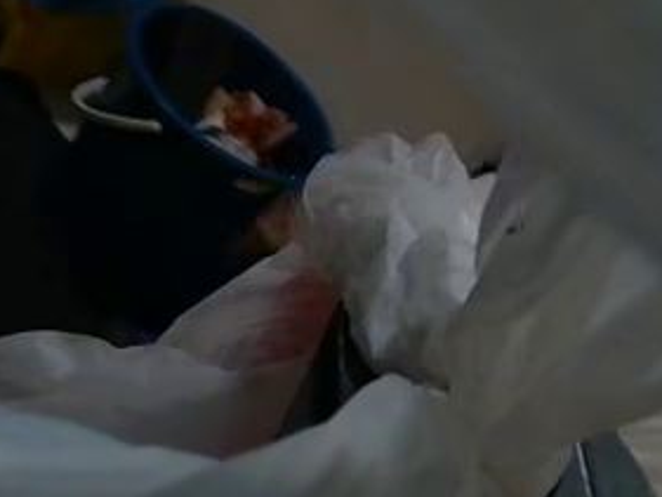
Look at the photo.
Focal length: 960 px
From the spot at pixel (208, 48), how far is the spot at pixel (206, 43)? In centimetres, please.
0.6 centimeters
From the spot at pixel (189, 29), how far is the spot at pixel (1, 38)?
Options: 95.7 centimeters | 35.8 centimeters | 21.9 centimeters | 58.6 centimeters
21.9 centimeters
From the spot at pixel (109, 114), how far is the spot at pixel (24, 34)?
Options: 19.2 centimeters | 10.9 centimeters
19.2 centimeters
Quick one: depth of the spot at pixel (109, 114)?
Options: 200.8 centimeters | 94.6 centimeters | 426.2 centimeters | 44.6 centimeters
94.6 centimeters
